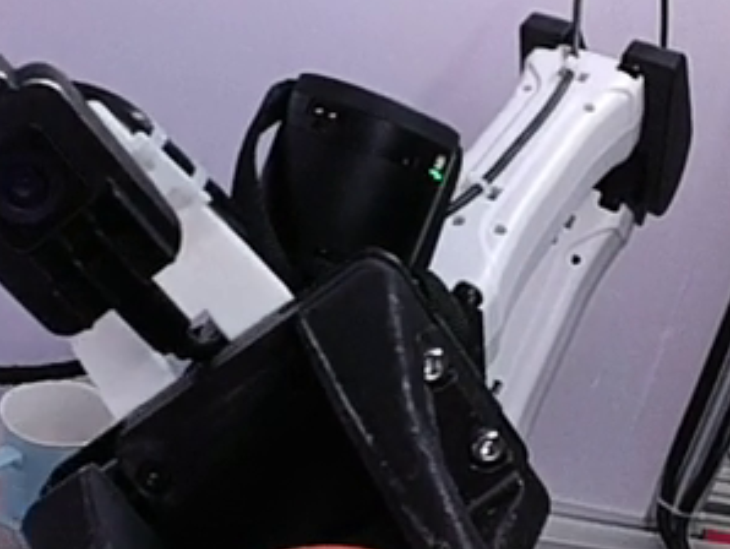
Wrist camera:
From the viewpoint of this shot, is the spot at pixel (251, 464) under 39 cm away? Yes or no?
Yes.

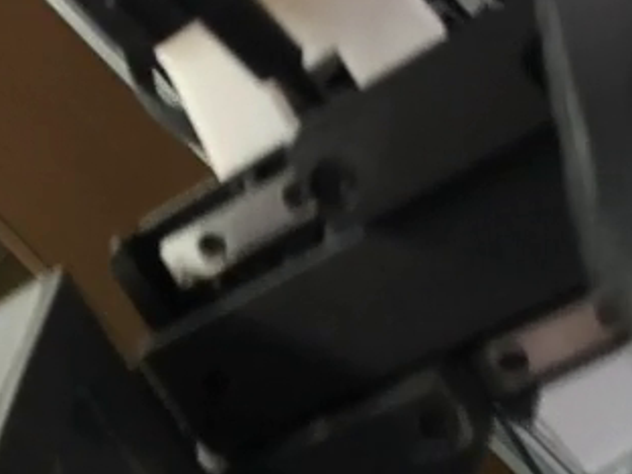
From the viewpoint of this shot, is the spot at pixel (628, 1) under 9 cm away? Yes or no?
No.

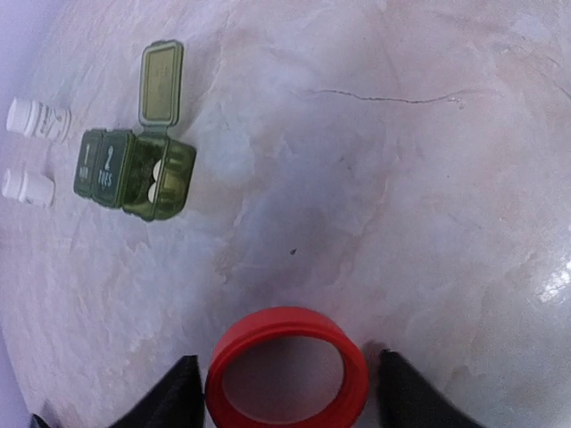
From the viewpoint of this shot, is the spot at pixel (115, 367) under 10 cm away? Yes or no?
No.

